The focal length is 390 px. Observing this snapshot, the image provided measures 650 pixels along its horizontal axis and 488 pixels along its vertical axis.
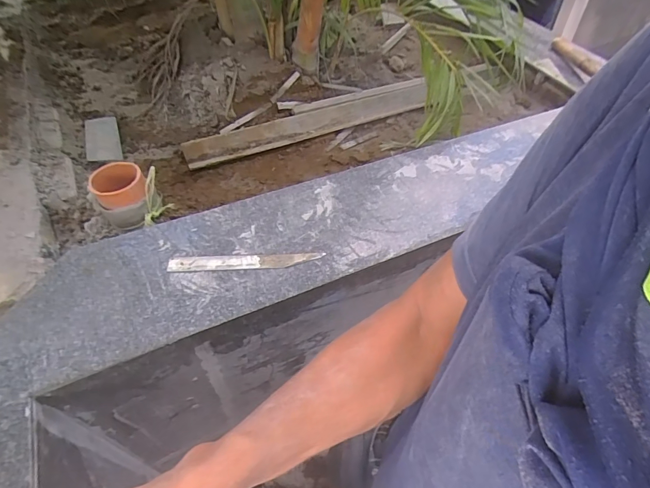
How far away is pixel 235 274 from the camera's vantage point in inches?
22.29

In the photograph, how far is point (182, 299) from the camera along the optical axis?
0.539 metres

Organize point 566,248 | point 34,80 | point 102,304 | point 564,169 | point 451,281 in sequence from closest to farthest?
1. point 566,248
2. point 564,169
3. point 451,281
4. point 102,304
5. point 34,80

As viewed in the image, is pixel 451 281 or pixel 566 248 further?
pixel 451 281

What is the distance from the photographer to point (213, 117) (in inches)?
37.27

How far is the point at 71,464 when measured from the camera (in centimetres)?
49.0

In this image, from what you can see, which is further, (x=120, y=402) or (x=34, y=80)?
(x=34, y=80)

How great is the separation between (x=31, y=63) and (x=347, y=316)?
3.690 ft

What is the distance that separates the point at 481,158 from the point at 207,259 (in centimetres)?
54.9

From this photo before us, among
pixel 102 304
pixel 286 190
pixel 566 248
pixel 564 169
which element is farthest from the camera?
pixel 286 190

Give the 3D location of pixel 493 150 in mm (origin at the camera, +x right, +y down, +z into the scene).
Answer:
(341, -190, 785)

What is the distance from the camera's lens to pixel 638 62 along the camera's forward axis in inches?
7.05

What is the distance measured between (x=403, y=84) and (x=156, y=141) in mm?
653

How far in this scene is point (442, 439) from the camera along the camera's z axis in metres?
0.180

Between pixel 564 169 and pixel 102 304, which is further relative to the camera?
pixel 102 304

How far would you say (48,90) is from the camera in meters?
1.046

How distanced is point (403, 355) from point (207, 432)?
2.099 feet

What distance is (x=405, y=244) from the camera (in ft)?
2.013

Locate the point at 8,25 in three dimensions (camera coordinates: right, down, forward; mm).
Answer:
(-944, -651, 1158)

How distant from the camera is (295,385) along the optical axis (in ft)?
1.060

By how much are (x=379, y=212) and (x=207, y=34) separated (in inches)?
28.90

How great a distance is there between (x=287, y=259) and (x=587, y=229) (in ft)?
1.571

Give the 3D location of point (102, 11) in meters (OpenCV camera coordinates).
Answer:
(-0.784, -0.817, 1.366)
